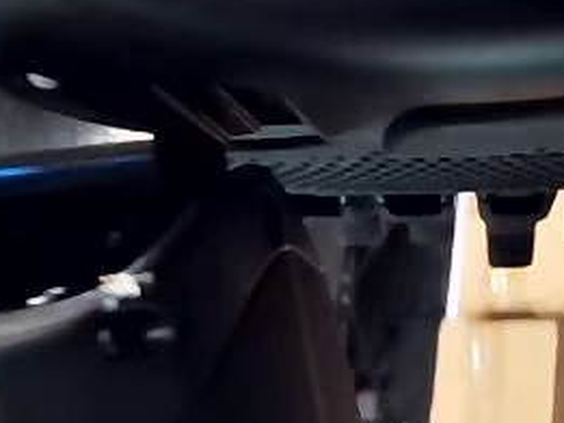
depth to the spot at (534, 106) - 57 mm.
nearer of the spot at (68, 100) and the spot at (318, 182) - The spot at (68, 100).
3D distance between the spot at (68, 100) and the spot at (318, 182) - 36 mm.
farther item, the spot at (286, 292) vs the spot at (372, 195) - The spot at (372, 195).
depth at the spot at (318, 298) - 70 mm.
distance from the spot at (534, 106) to the spot at (372, 195) - 42 mm.
